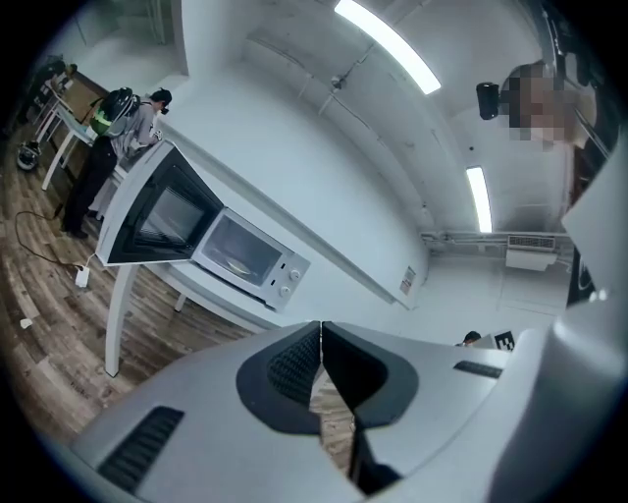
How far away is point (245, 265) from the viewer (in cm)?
55.3

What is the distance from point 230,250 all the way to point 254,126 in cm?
184.9

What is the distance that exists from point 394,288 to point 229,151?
11.223ft

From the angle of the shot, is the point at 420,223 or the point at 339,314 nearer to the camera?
the point at 339,314

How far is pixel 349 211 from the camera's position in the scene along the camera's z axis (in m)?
2.093

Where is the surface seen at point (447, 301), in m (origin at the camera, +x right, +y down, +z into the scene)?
(2.824, 1.075, 2.474)

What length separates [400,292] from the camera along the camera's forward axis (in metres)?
2.784

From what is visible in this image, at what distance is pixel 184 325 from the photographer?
0.960m

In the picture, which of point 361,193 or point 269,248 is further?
point 361,193

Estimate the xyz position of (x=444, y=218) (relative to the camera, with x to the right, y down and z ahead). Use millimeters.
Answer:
(2604, -659, 2440)

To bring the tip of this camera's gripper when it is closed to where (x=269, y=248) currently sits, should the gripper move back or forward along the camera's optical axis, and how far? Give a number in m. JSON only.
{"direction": "forward", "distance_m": 0.470}

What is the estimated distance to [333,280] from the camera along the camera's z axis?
2.163 meters

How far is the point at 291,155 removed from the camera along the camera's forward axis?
1.681 m

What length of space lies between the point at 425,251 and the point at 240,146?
4.131 meters

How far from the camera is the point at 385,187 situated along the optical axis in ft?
7.907

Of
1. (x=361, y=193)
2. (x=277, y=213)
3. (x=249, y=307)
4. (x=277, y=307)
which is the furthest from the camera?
(x=361, y=193)

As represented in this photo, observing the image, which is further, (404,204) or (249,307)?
(404,204)

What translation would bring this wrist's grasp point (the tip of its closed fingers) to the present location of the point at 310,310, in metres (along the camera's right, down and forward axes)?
(-0.083, 0.802, 1.917)

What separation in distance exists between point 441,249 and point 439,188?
1688mm

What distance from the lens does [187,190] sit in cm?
26.5

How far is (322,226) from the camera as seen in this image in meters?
1.927

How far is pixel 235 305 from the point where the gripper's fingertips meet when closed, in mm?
419

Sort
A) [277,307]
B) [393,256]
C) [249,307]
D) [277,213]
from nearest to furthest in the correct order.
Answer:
[249,307] → [277,307] → [277,213] → [393,256]

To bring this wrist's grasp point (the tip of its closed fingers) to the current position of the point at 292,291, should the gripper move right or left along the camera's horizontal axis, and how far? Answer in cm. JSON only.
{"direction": "left", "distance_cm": 10.2}

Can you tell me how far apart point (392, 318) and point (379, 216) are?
220.3 cm

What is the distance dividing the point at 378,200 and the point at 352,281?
1.416 metres

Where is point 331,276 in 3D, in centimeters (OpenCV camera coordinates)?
(22.4, 37.6, 214.8)
